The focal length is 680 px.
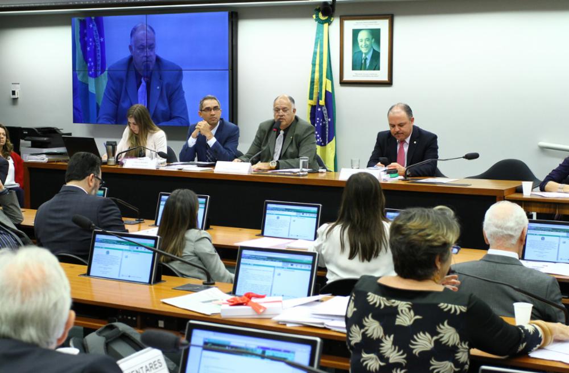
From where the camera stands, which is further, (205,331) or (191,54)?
(191,54)

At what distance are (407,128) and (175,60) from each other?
3662mm

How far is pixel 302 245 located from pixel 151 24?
16.6ft

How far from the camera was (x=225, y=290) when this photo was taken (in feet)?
10.5

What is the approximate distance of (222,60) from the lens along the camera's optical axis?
813 cm

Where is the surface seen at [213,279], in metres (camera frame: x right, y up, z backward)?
(-0.39, -0.50, -3.72)

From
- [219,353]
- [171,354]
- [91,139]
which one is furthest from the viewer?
[91,139]

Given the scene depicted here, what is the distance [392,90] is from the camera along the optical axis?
756 cm

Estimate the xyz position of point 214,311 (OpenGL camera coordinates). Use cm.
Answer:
(-29, -51, -280)

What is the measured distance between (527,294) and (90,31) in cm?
763

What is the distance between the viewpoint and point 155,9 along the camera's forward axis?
8586 mm

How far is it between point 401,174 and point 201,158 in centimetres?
219

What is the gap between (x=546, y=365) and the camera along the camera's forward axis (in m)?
2.20

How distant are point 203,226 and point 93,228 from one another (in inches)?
65.3

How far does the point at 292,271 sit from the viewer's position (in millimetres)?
3016

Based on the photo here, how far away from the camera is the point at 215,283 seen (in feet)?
11.1

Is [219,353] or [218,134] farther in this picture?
[218,134]

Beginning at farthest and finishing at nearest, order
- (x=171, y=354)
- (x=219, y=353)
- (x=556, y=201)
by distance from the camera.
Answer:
(x=556, y=201), (x=171, y=354), (x=219, y=353)

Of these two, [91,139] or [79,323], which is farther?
[91,139]

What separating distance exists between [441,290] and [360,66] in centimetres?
585

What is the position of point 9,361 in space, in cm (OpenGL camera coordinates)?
(-56, -36, -139)

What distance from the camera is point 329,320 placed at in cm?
259

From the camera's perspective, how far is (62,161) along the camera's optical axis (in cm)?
689
